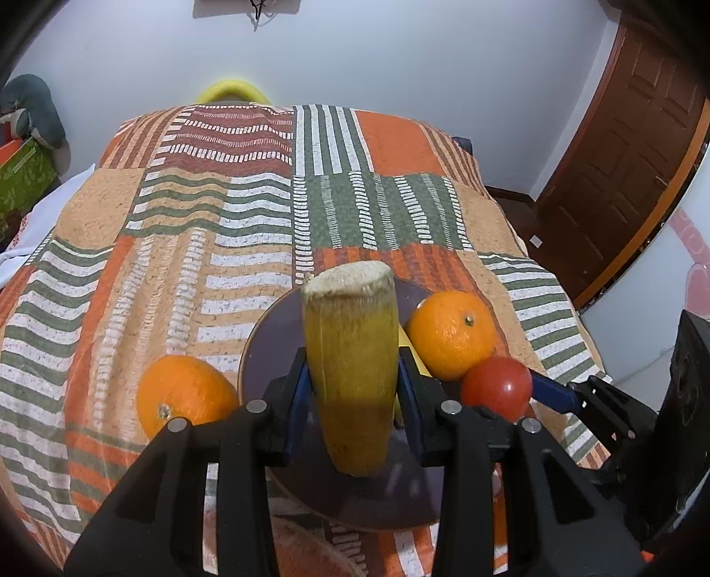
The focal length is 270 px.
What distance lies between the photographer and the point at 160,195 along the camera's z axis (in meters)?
0.228

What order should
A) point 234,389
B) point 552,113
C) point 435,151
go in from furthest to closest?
1. point 552,113
2. point 435,151
3. point 234,389

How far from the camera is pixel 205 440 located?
0.060 m

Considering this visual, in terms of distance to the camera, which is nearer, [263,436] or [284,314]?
[263,436]

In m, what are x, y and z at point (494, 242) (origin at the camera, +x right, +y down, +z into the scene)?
(0.189, -0.060, 0.337)

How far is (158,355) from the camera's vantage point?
14.7cm

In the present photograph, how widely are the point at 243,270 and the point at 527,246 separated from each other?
1.688m

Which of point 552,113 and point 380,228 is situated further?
point 552,113

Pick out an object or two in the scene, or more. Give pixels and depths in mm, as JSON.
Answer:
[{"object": "upright yellow cut stalk", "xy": [352, 368], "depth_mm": 86}]

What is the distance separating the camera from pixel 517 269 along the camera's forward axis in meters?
0.301

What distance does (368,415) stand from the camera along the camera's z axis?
95 millimetres

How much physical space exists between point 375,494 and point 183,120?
1.570 feet

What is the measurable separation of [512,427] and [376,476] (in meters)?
0.107

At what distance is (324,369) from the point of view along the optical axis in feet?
0.292

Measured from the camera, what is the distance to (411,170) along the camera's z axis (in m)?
0.348

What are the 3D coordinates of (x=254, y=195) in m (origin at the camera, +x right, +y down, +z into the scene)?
(-0.111, -0.098, 0.270)

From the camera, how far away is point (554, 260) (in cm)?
141.5

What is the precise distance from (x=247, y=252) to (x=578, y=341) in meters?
0.391
